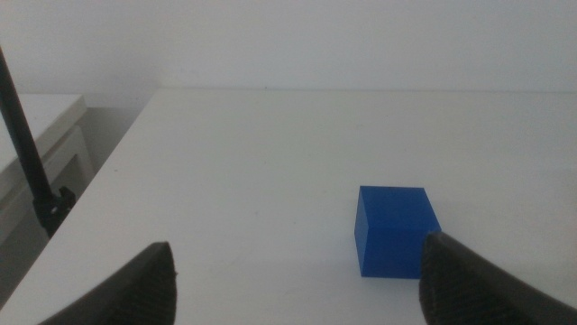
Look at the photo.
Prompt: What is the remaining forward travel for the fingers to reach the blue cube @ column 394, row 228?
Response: Roughly 0.147 metres

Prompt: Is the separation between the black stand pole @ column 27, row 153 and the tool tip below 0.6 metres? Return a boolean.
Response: True

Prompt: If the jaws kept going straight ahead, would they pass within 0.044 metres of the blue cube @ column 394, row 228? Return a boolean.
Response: False

